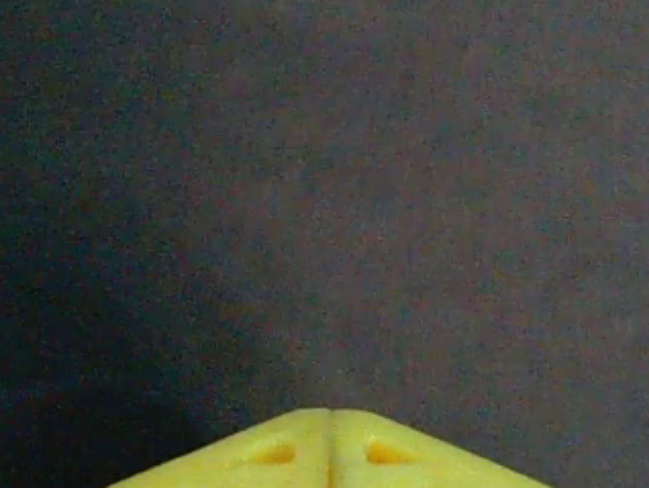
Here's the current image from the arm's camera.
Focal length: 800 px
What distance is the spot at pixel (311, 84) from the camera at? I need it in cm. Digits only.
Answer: 18.6
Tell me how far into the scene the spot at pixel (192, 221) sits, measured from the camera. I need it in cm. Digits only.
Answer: 17.4
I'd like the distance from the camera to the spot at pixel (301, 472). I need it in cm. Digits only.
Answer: 7.7
